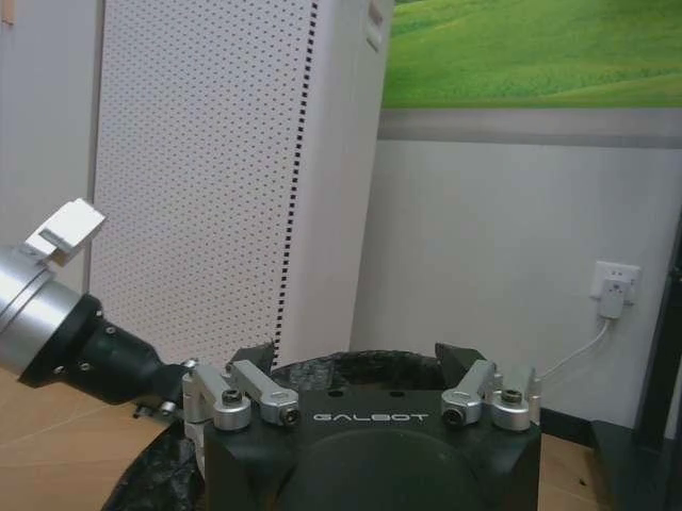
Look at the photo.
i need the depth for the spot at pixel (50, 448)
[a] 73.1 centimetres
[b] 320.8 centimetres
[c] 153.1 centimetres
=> a
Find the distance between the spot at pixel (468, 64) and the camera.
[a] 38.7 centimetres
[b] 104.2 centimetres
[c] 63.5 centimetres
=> b
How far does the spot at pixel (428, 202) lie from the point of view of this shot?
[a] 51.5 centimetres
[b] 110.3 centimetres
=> b
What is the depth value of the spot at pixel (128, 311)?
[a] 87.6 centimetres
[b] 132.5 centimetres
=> a
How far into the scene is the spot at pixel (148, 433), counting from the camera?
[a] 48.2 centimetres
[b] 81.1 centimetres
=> b
